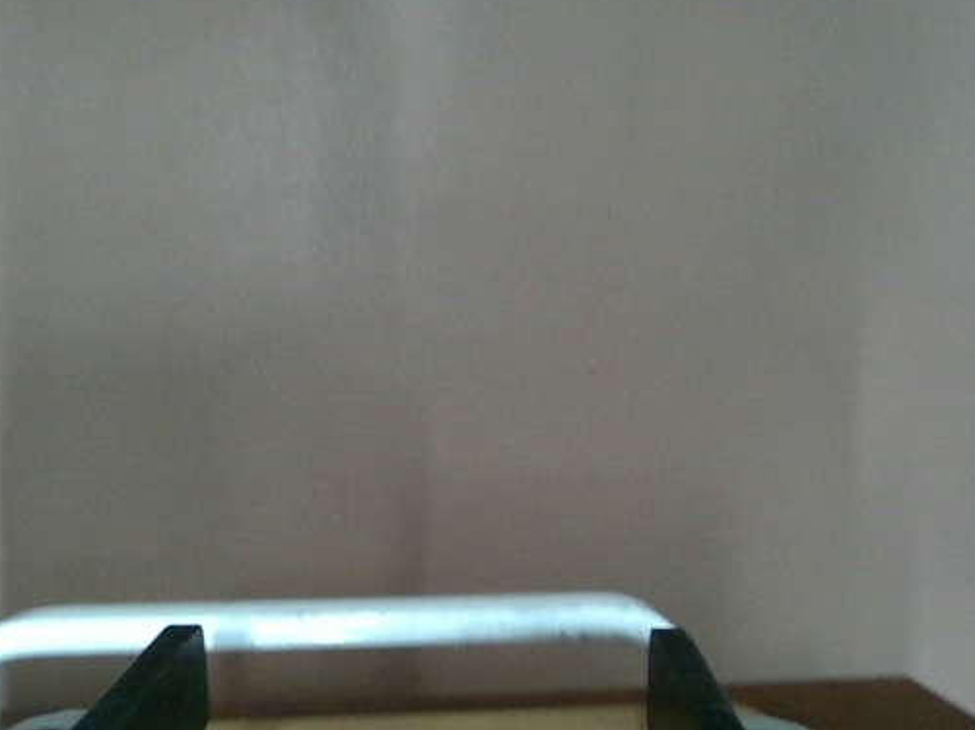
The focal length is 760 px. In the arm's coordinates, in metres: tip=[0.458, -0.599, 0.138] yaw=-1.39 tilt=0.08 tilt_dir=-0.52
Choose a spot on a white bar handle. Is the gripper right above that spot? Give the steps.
White bar handle: at (313, 626)
Where the gripper would land: (431, 525)
Offset right in the image ≈ -0.026 m
Offset up in the image ≈ 0.006 m, ignoring height (the point only appears below the landing spot because of the viewpoint)
Image right, in the arm's axes = (cos(yaw), sin(yaw)) = (cos(-1.39), sin(-1.39)) = (0.180, -0.984)
Image up, in the arm's axes = (-sin(yaw), cos(yaw)) = (0.984, 0.180)
Move = offset right × image right + offset up × image up = -0.026 × (0.180, -0.984) + 0.006 × (0.984, 0.180) = (0.001, 0.027) m
New position = tip + move = (0.458, -0.599) + (0.001, 0.027) = (0.459, -0.572) m
Distance to move = √(0.001² + 0.027²) = 0.027 m
Lined up (within 0.02 m)? 0.027 ≥ 0.02, so no
